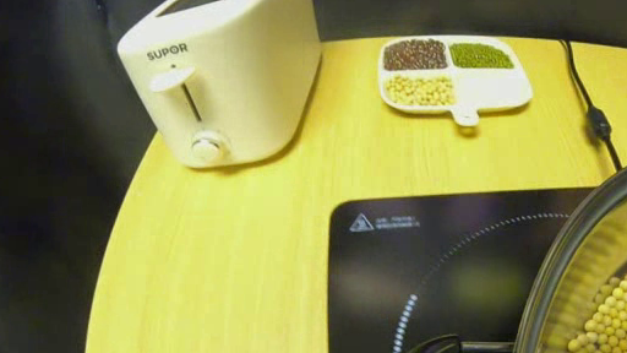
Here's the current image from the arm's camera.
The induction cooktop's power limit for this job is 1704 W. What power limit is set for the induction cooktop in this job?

The power limit is 1704 W.

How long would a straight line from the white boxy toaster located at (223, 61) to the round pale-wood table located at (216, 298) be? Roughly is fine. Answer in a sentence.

I'd say 185 mm.

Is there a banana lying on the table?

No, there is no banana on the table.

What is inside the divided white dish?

Dark red, green and pale yellow beans

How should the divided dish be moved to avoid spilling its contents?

Keep it level and move slowly

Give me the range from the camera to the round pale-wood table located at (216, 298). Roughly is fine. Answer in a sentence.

That's 270 mm.

